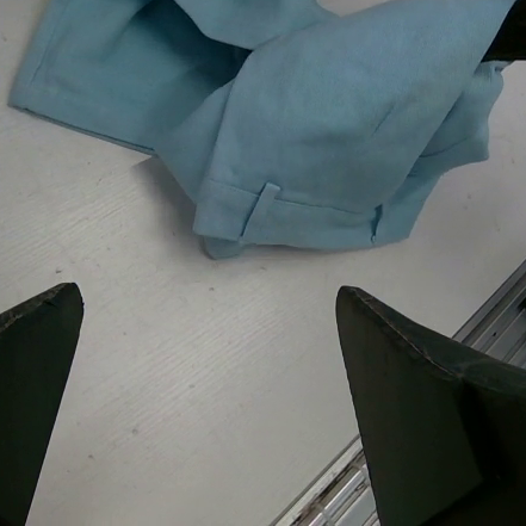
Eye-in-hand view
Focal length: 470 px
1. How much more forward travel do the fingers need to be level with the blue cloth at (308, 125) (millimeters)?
183
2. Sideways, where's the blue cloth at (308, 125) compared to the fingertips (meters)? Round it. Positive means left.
-0.06
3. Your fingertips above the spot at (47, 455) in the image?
yes
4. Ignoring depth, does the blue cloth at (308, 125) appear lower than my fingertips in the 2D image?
no
